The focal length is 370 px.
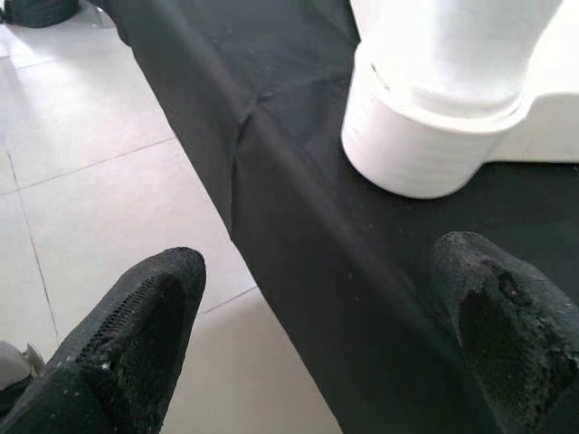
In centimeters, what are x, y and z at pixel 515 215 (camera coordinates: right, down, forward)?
(9.1, 0.2, 14.7)

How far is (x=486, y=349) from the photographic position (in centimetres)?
7.5

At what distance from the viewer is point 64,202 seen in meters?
0.877

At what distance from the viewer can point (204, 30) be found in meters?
0.202

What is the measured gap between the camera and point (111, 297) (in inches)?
2.80

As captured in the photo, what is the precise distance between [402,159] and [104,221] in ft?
2.821

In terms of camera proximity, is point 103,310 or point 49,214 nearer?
point 103,310

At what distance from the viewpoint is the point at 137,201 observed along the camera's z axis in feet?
2.905

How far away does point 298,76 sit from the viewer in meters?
0.186

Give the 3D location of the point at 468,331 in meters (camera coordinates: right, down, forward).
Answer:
(0.041, 0.027, 0.082)

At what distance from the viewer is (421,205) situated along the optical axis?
0.486 feet

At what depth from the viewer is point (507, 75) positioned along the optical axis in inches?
4.27

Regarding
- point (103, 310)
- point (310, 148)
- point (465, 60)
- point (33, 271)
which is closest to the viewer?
point (103, 310)

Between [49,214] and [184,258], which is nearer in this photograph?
[184,258]

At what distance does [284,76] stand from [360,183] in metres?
0.073

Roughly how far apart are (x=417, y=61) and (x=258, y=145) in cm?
8.1

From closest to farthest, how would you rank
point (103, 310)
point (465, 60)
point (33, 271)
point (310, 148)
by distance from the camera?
point (103, 310)
point (465, 60)
point (310, 148)
point (33, 271)

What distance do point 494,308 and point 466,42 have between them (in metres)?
0.073

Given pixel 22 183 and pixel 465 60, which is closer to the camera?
pixel 465 60

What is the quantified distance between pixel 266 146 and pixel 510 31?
0.100 meters

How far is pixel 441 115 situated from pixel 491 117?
0.054ft

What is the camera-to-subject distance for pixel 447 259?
0.309ft

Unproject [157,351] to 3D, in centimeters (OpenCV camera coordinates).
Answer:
(-2.6, 2.8, 7.3)
